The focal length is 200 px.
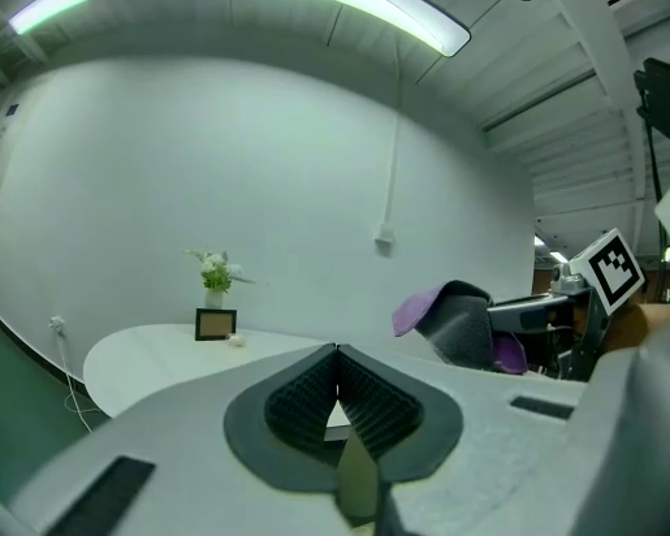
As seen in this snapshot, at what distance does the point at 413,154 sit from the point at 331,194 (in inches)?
23.99

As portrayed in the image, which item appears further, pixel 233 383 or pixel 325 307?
pixel 325 307

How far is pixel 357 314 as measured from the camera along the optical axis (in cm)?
98.0

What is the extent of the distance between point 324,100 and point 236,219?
0.80 metres

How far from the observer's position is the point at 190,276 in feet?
2.45

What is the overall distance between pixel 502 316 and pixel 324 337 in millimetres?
846

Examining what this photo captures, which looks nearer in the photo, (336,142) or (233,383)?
(233,383)

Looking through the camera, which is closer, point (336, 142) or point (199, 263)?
point (199, 263)

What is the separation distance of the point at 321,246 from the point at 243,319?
490 millimetres

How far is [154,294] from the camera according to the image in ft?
2.30

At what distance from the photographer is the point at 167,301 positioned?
2.365 ft

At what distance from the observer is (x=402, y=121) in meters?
1.00

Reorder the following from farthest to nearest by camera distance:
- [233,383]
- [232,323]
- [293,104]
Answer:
[293,104] → [232,323] → [233,383]

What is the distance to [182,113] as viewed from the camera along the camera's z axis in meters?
0.66

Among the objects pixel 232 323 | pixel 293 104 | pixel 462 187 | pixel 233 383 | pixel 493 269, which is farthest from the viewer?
pixel 493 269

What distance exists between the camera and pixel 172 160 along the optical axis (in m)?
0.68

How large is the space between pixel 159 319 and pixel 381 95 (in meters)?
1.75

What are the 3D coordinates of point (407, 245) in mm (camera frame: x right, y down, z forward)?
(404, -123, 1044)

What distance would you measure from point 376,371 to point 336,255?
0.86 meters

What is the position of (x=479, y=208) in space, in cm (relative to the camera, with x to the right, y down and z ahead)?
(106.9, -42.0, 122.0)

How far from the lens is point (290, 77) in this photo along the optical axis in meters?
0.79

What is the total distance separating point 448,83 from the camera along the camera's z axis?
959 millimetres

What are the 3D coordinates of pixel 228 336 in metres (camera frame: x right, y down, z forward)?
(-0.386, 0.254, 0.649)
